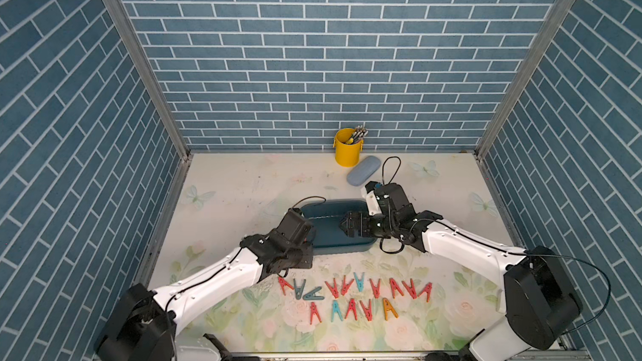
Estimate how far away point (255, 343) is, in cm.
79.8
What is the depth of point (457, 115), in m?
1.141
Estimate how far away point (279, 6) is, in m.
0.851
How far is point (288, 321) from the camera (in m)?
0.833
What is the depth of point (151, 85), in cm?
101.0
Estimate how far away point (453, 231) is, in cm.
59.1
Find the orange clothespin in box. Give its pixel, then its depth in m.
(386, 304), 0.851 m
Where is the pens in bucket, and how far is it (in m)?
(360, 132), 1.059 m
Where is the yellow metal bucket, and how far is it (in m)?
(347, 155), 1.160 m
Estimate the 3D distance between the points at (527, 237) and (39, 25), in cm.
137.8
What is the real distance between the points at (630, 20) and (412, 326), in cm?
86.3
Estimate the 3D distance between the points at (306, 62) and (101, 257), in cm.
79.0
